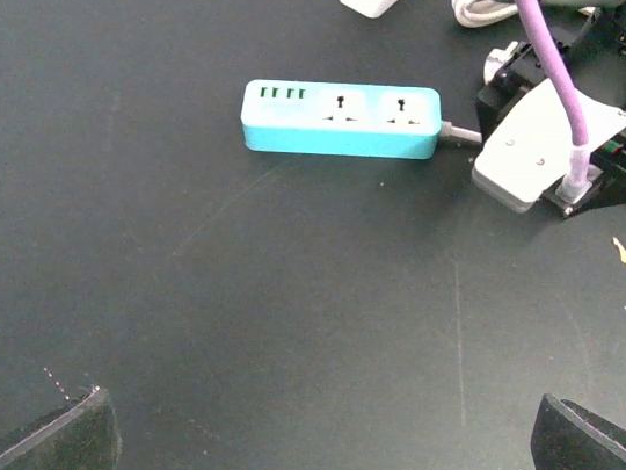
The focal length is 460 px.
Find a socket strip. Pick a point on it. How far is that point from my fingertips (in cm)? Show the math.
Where the fingertips would meet: pixel (325, 422), depth ≈ 9.6 cm
Socket strip: pixel (290, 117), depth ≈ 35.8 cm
Ahead = object depth - fingertip depth = 35.8 - 9.6 = 26.2 cm
Right of the fingertips ≈ -2.6 cm
Down from the fingertips ≈ -14.8 cm
Distance = √(ahead² + right² + down²) = √(26.2² + (-2.6)² + (-14.8)²) = 30.2 cm
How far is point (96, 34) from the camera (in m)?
0.444
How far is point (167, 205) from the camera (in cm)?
36.4
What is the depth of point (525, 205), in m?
0.261
